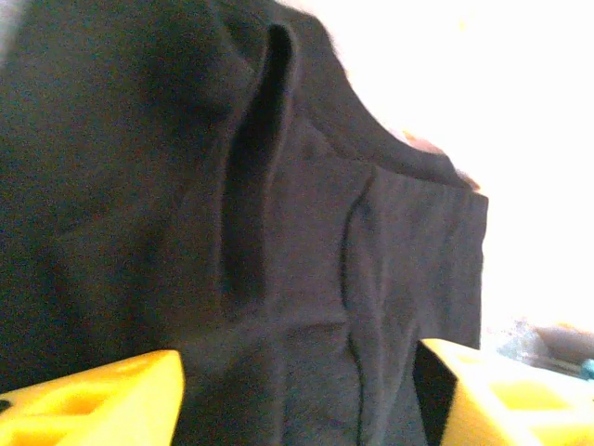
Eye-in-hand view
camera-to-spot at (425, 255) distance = 0.19 m
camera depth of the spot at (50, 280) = 0.08 m
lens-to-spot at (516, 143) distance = 0.18 m
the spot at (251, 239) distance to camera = 0.11 m
